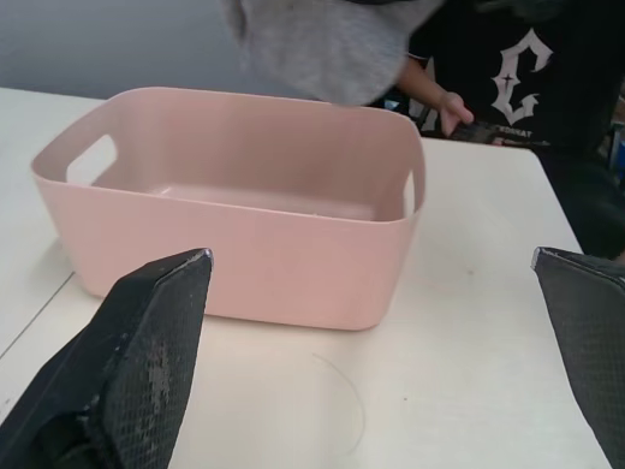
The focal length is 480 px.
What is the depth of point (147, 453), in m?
0.07
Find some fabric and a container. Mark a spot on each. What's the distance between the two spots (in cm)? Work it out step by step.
Fabric: pixel (333, 48), depth ~ 21.8 cm
Container: pixel (301, 193), depth ~ 41.3 cm
Gap across the image ~ 6.2 cm
Depth gap = 41.3 - 21.8 = 19.5 cm
Total distance = sqrt(gap across the image**2 + depth gap**2) = sqrt(6.2**2 + 19.5**2) = 20.5 cm
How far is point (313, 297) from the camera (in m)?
0.28
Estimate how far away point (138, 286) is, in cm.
7.3
